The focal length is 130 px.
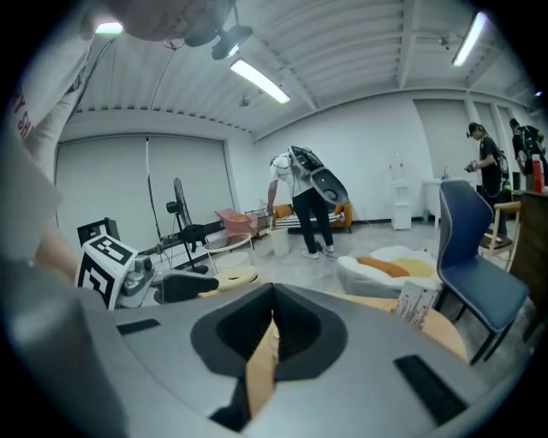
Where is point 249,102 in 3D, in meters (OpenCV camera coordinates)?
(-0.431, -1.956, 1.687)

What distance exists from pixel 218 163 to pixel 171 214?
158.3 cm

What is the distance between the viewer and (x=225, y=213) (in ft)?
8.677

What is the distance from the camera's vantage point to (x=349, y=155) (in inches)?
91.89

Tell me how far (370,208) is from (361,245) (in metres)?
1.197

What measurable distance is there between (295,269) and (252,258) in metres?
0.802

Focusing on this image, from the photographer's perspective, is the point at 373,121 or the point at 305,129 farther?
the point at 305,129

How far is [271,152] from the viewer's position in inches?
129.08

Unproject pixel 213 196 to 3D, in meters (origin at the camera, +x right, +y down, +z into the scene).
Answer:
(-1.400, -0.527, 2.733)

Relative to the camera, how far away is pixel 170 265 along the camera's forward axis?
1790 mm

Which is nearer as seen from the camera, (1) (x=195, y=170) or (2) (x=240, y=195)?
(1) (x=195, y=170)

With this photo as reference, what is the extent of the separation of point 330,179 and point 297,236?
157.4 centimetres

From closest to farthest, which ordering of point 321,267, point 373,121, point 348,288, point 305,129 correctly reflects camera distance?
point 348,288, point 321,267, point 373,121, point 305,129

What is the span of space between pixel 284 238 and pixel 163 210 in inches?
86.90

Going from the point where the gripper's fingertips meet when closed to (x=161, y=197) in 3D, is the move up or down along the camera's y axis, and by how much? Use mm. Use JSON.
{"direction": "up", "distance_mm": 459}

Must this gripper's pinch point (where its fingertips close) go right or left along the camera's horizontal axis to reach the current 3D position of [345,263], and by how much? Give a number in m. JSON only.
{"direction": "right", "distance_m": 0.462}

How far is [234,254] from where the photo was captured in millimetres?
1787

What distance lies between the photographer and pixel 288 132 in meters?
2.894

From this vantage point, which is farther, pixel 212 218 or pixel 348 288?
pixel 212 218

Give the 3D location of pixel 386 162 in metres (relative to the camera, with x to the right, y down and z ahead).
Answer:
(2.203, -1.126, 1.970)

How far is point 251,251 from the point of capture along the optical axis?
2.347 meters

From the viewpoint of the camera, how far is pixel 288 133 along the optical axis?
290.6 cm

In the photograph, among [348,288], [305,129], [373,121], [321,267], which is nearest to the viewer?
[348,288]

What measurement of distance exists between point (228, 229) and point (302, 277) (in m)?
1.693

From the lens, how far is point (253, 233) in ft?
8.218

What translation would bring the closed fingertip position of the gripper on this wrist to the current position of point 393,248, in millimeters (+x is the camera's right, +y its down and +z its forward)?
(1124, 222, 850)

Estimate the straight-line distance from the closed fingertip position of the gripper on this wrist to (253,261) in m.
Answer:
1.936
